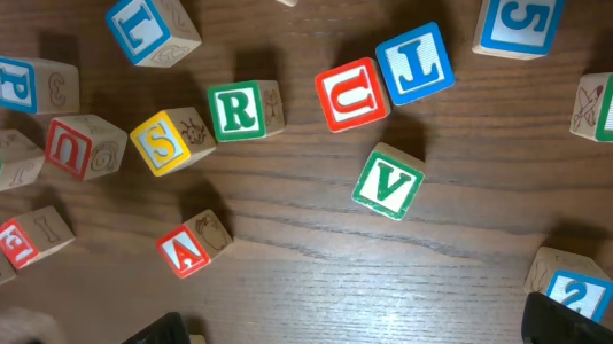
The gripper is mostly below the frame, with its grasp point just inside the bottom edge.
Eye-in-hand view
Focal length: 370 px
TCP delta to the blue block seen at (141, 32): 4.3 in left, then 2.7 in up, then 5.6 in forward
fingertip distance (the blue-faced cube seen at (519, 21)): 5.9 in
